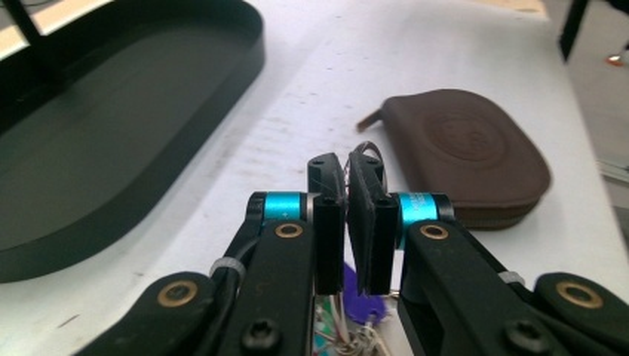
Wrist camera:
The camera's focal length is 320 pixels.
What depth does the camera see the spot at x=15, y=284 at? around 0.163 m
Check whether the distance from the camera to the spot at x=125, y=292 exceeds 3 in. yes
